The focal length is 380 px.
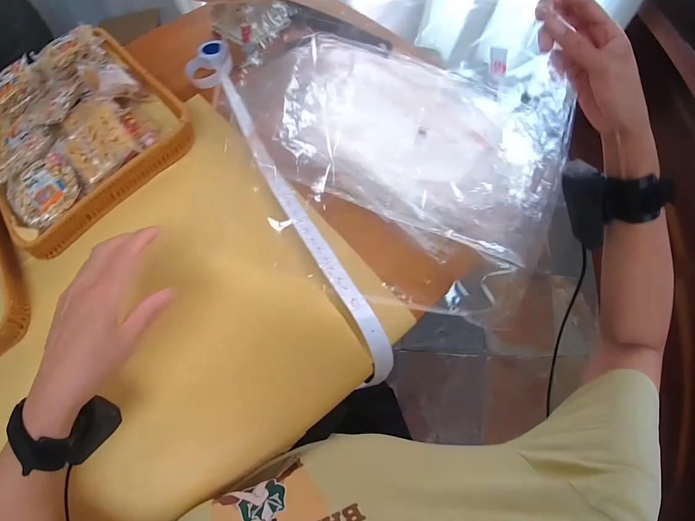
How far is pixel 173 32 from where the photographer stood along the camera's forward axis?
486mm

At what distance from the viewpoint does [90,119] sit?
1.046 ft

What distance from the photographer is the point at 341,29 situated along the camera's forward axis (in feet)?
1.605

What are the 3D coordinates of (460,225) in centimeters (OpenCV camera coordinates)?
(12.4, -3.8, 39.7)

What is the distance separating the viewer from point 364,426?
478mm

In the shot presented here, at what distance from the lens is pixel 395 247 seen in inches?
15.34

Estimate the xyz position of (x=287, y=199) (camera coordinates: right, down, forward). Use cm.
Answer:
(-6.2, -6.5, 38.9)

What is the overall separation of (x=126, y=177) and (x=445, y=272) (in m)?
0.353

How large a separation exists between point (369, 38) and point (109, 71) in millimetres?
367

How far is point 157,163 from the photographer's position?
0.372 meters

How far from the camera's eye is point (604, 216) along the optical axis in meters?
0.253

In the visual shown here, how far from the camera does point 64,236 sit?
326 mm

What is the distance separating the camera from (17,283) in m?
0.299

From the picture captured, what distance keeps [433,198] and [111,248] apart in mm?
319

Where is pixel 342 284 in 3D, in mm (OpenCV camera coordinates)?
(-5, 23, 360)

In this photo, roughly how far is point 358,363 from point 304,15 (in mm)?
507

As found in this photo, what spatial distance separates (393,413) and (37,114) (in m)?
0.661
